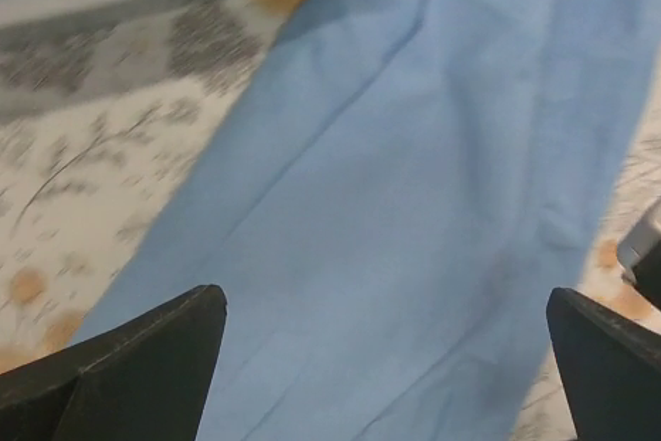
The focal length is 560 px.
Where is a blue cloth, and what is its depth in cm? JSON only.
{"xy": [387, 207], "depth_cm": 36.5}
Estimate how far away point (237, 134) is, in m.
0.35
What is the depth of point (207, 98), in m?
0.35
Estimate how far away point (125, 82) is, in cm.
33.6
